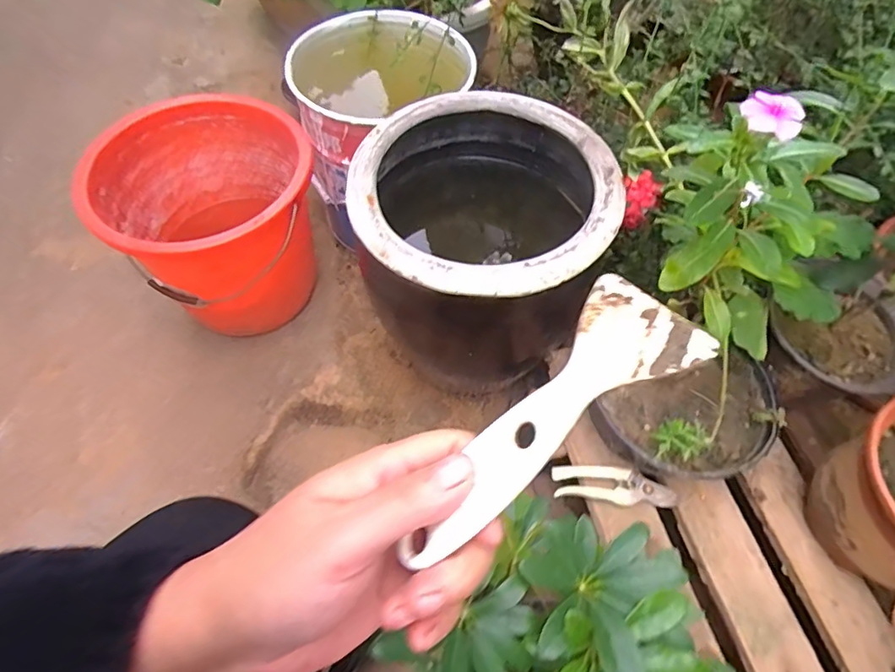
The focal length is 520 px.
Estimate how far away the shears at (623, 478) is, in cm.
65.2
